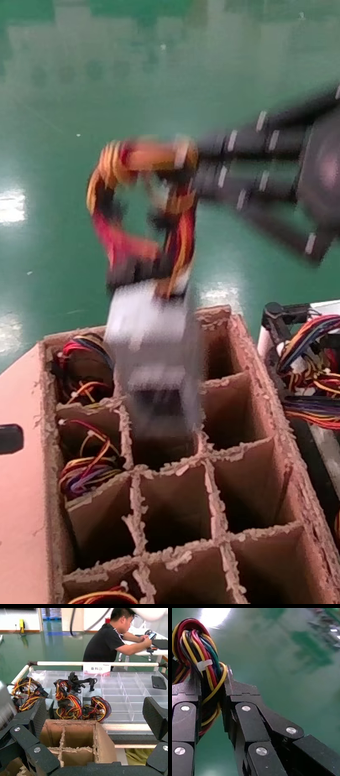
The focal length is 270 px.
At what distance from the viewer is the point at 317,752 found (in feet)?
0.326

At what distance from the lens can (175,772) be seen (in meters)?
0.080

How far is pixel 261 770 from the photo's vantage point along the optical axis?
86 mm

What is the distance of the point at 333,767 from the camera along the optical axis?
9.3 centimetres

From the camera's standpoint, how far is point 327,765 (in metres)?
0.094

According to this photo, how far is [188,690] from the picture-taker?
12.9 centimetres

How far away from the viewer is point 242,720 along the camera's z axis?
0.109 m

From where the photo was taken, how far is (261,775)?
84 mm
